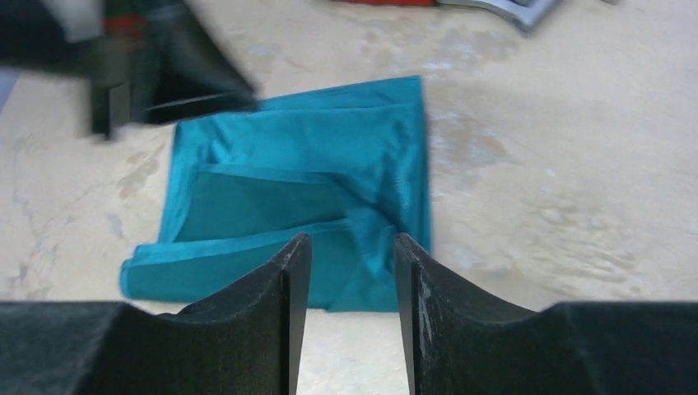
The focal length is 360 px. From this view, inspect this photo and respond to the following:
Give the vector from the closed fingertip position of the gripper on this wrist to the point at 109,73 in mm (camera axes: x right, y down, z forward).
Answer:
(-107, -72, 6)

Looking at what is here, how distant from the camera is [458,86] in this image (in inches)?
10.86

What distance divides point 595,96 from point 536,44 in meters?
0.058

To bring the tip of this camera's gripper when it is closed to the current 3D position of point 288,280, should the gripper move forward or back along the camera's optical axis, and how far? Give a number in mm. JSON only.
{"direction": "back", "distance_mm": 55}

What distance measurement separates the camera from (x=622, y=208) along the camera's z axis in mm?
225

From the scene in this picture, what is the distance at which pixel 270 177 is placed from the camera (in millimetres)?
311

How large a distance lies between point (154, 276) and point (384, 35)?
28.6 centimetres

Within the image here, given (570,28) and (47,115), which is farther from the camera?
(47,115)

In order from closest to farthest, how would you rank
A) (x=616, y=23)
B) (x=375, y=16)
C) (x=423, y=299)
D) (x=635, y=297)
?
(x=423, y=299) → (x=635, y=297) → (x=616, y=23) → (x=375, y=16)

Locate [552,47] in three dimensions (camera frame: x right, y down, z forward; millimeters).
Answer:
(144, -114, 259)

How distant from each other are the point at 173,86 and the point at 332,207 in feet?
0.447

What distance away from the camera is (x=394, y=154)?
0.274 meters

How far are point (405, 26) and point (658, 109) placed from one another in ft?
0.631

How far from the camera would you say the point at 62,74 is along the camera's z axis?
0.504ft

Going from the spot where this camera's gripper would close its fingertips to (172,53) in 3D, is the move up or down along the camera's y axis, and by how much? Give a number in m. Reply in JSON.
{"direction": "up", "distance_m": 0.088}

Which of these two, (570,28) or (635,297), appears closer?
(635,297)

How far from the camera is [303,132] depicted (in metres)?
0.306

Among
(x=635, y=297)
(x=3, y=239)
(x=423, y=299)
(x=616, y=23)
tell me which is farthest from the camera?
(x=3, y=239)

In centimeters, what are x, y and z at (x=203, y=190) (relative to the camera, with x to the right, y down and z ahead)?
(-14.2, -1.2, 33.2)

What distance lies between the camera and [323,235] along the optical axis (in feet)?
0.855

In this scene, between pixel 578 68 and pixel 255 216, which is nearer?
pixel 578 68

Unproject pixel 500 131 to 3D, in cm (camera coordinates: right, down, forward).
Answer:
(10.5, -5.3, 25.9)

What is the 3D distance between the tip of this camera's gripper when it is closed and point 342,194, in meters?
0.131

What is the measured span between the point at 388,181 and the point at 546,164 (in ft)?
0.362

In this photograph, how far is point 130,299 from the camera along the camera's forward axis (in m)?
0.310

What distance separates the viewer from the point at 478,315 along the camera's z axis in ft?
0.221
